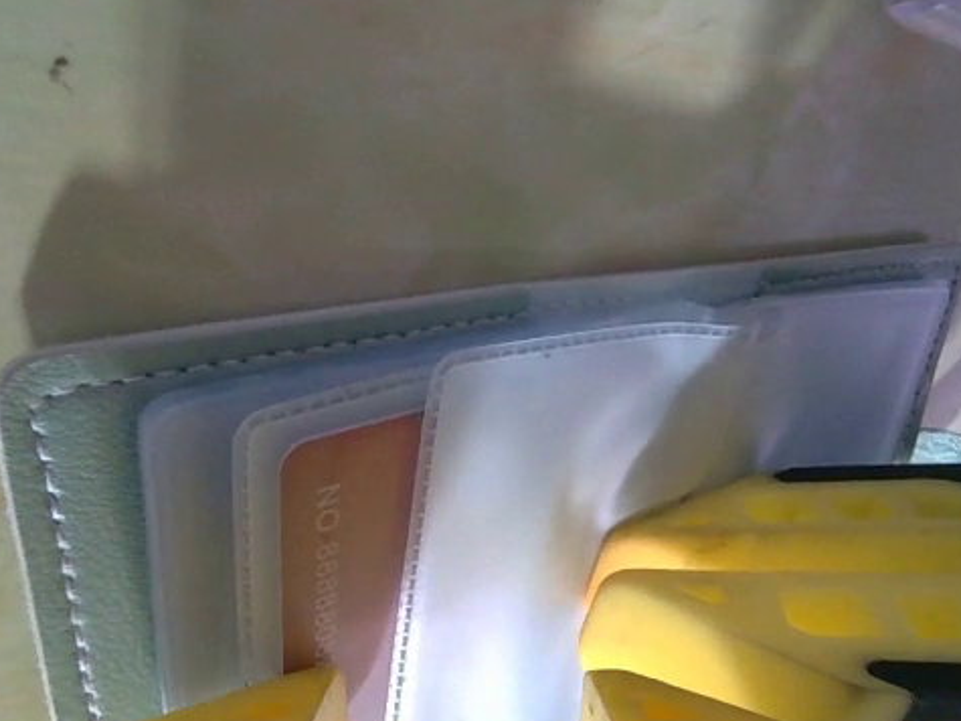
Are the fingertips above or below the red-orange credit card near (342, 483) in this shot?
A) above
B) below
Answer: B
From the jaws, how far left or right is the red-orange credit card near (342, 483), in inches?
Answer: 0.5 inches left
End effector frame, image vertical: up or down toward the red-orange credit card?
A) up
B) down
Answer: A
